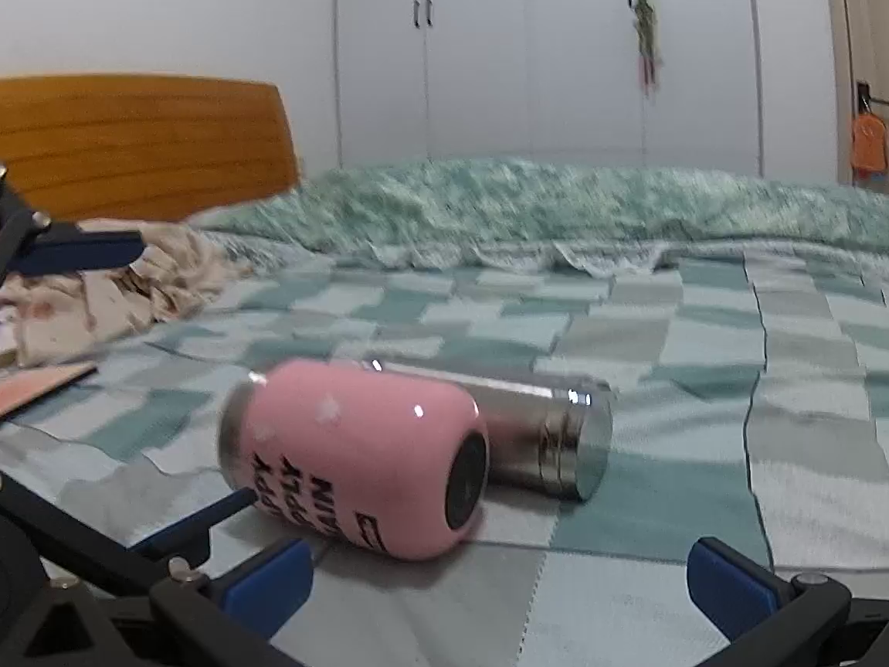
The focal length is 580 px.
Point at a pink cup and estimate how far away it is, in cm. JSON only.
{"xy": [354, 459], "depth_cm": 22.8}
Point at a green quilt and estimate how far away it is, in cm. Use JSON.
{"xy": [615, 210], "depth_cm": 97.7}
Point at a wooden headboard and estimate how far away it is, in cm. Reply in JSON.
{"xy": [82, 141], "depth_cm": 105.6}
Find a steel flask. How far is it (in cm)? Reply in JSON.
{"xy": [538, 426], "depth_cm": 28.0}
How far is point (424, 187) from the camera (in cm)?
115.3
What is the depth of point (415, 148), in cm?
218.9
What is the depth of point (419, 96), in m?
2.099
